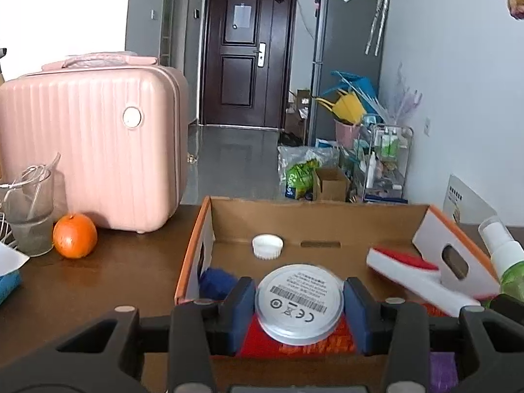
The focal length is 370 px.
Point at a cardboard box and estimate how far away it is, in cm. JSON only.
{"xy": [331, 185], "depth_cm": 228.5}
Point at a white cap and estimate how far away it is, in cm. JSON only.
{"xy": [504, 249], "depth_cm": 19.3}
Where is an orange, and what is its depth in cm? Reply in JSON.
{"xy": [73, 231], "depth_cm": 40.3}
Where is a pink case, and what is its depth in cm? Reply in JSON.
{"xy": [122, 172], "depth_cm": 45.0}
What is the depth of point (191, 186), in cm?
279.9
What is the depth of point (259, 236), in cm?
50.6
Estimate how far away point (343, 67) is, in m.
2.88
